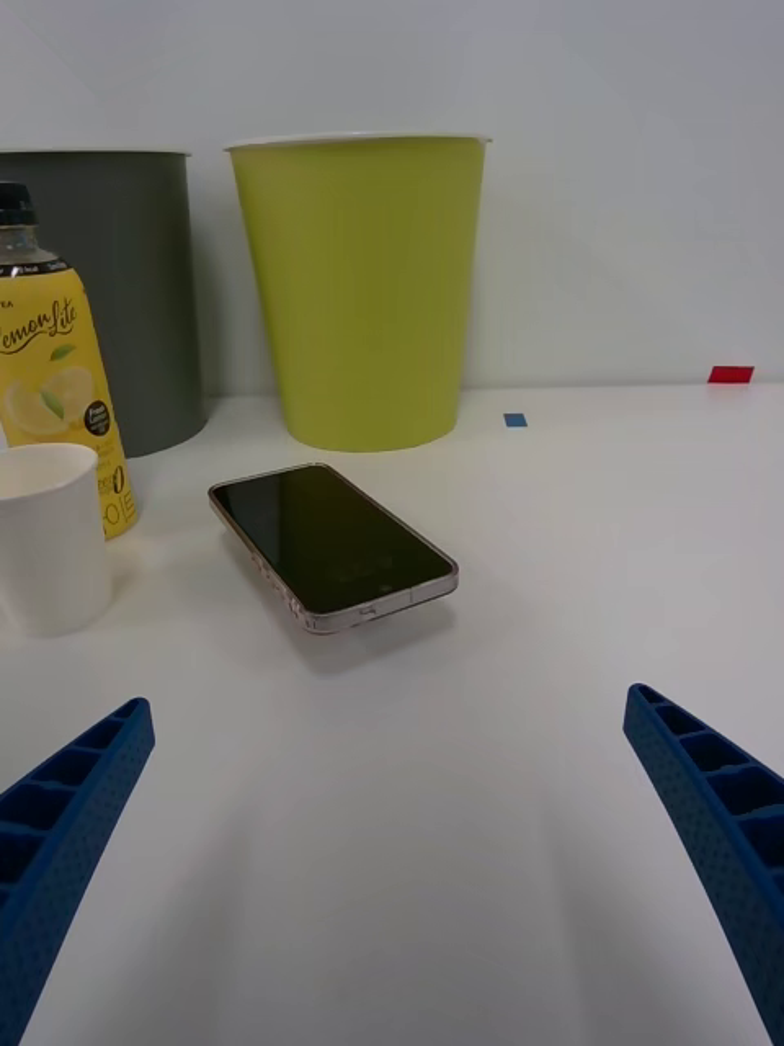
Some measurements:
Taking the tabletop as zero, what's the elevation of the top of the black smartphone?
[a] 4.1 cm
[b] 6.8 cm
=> [a]
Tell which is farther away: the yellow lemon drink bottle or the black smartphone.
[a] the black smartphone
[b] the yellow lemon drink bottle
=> [b]
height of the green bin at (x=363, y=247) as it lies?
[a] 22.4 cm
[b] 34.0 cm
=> [a]
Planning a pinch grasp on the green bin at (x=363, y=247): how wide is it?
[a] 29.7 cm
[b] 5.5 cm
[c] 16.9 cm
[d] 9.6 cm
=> [c]
